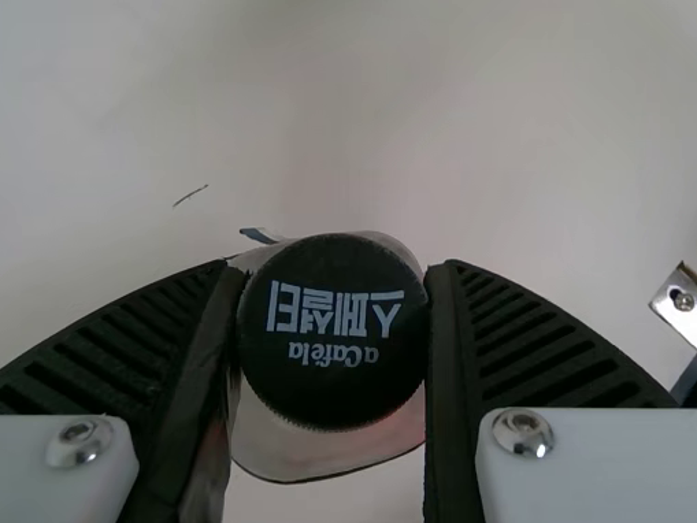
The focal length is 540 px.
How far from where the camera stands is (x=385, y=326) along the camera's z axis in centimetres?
10.9

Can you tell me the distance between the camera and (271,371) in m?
0.107

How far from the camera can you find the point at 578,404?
0.079 meters

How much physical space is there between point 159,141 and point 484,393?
0.913 ft

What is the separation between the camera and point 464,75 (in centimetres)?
33.3

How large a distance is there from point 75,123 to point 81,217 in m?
0.057

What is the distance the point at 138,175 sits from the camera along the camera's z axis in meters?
0.307

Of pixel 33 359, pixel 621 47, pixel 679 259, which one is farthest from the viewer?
pixel 621 47

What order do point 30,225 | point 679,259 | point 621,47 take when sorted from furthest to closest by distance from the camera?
point 621,47 > point 679,259 > point 30,225

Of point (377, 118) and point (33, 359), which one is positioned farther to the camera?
point (377, 118)

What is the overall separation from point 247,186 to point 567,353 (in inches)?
9.71

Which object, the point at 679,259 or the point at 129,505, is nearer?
the point at 129,505

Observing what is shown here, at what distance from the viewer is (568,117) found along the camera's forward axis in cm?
33.2

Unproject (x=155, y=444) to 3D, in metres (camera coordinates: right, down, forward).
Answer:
(-0.027, 0.025, 0.076)

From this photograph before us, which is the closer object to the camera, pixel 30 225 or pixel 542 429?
pixel 542 429

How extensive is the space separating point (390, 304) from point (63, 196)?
0.259m

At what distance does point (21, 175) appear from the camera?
0.993ft

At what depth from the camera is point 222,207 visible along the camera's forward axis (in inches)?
12.06

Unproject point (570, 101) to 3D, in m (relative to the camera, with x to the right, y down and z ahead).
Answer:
(0.144, -0.104, 0.335)

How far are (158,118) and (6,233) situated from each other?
0.337 ft

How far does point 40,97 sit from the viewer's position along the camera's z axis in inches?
12.30

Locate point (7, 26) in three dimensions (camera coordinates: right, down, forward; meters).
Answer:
(-0.206, -0.142, 0.320)

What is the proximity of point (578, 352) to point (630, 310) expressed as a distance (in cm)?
25.5
